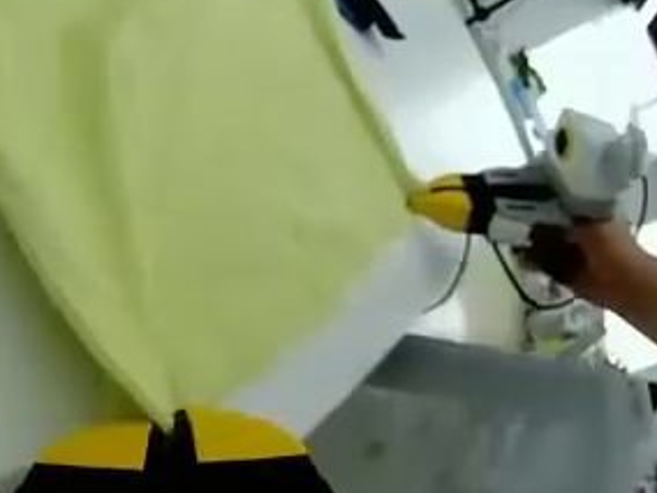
For my depth test, please say which of pixel (547, 5) and pixel (79, 177) is the farther object. Pixel (547, 5).
Tell me how far it is between pixel (107, 140) and pixel (547, 5). Roughly is fine. Approx. 6.24 m.
what is distance of pixel (107, 140) to the camera
Roughly is fine. Approx. 0.14 m.
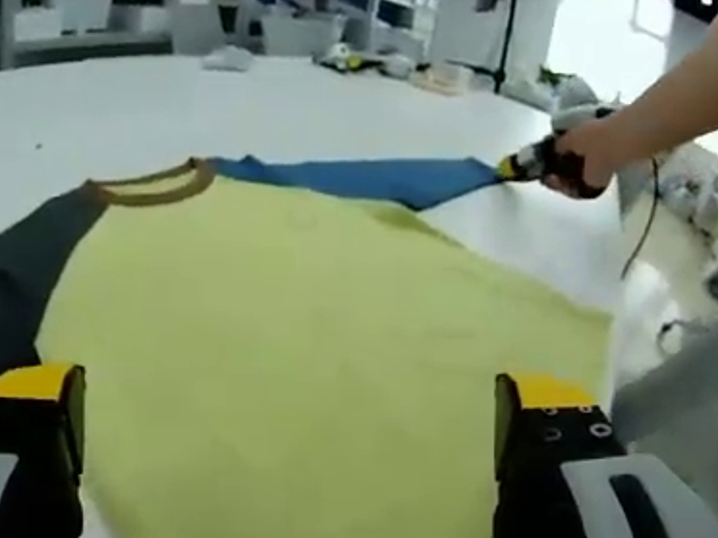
For my depth test, please say which of pixel (109, 107) and pixel (477, 116) is the farther object. Pixel (477, 116).
Tell me how far it is between pixel (356, 110) and pixel (271, 120). Roughly is fine. Approx. 0.23 m.
what is distance of pixel (93, 189) to the camera
Roughly is fine. Approx. 0.30 m.
